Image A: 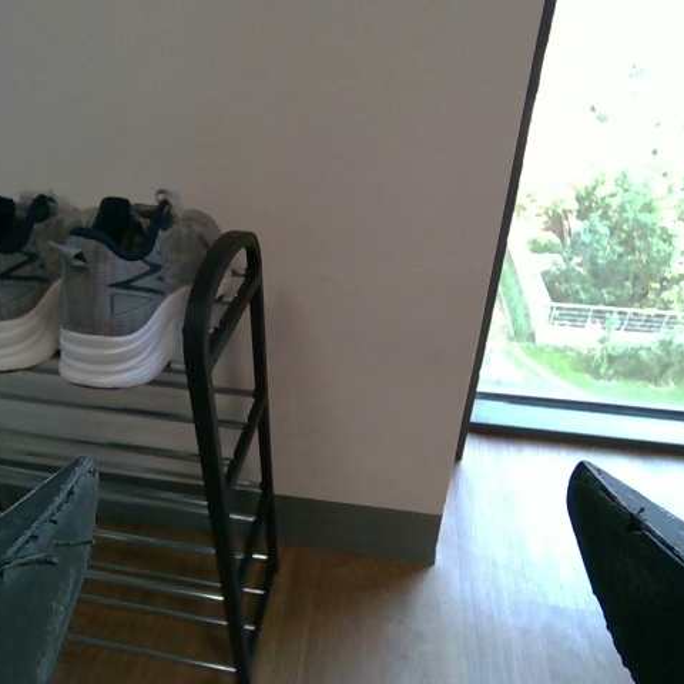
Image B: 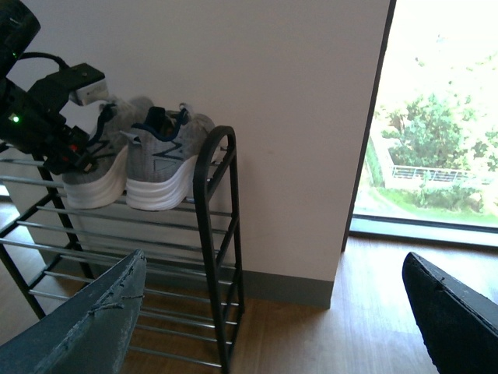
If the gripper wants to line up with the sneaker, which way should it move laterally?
Left.

